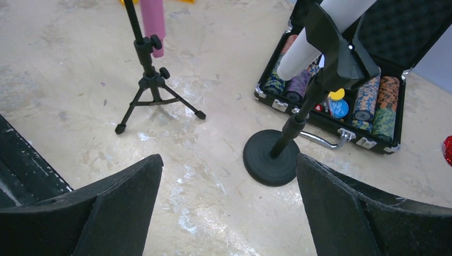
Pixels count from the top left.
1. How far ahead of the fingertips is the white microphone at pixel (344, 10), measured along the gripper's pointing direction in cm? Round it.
About 12 cm.
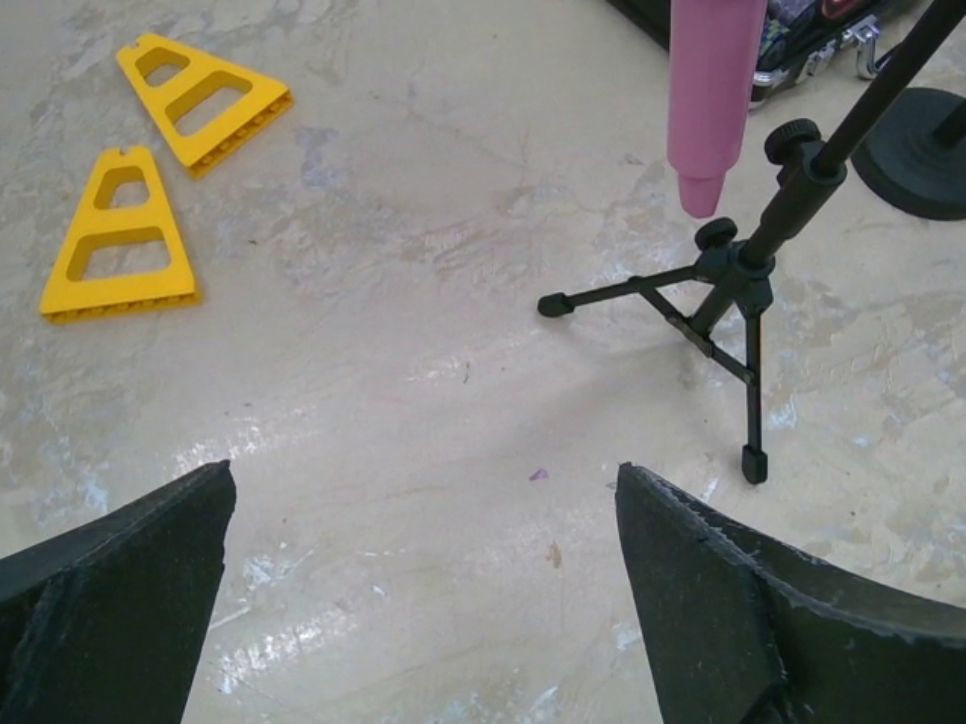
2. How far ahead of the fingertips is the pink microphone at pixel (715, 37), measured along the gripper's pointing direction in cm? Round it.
About 17 cm.
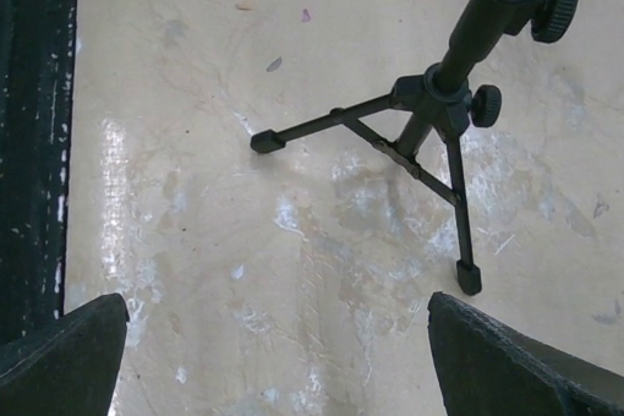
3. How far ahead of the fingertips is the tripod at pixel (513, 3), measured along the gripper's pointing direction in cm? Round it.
About 11 cm.
